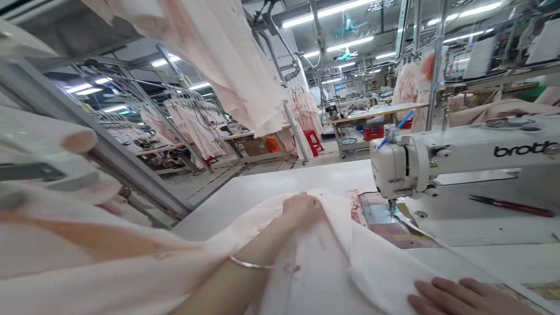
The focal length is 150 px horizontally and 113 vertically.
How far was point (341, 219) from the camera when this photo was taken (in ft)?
0.942

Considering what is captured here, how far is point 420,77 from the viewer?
1.549 m

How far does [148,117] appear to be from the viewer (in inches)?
109.01

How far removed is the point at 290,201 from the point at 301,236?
0.096 metres

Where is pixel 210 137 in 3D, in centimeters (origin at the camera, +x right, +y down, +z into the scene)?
(-93.7, -35.8, 245.3)

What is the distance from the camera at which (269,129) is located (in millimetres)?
587

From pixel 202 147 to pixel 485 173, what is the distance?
2961mm

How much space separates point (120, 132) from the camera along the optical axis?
138.93 inches

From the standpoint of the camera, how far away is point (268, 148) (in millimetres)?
3160

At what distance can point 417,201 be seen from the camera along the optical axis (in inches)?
11.32

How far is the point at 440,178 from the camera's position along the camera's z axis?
0.330 m

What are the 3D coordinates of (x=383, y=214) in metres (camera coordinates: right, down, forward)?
(0.225, 0.167, 0.292)

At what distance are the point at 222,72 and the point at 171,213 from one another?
583mm

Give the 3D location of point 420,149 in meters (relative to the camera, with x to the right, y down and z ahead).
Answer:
(0.165, -0.013, 0.151)

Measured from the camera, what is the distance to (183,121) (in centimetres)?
266.1
